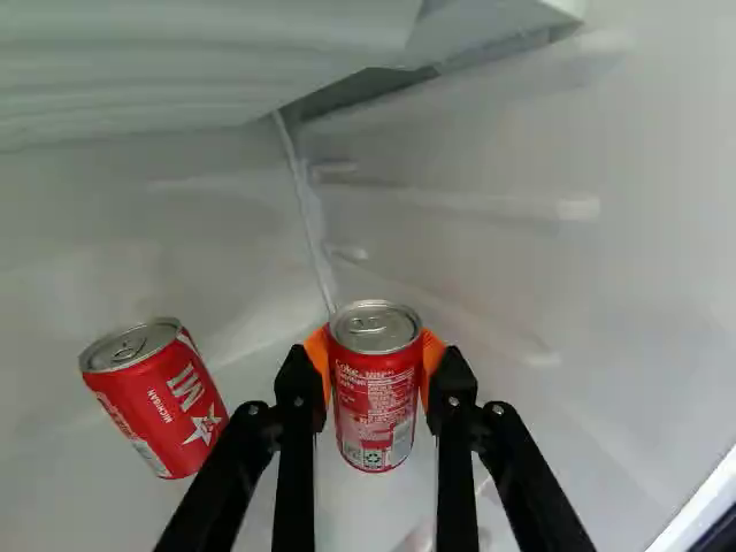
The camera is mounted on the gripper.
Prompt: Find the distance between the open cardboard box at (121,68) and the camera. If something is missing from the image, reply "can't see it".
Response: can't see it

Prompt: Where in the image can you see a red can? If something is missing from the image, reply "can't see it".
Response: (376,403)

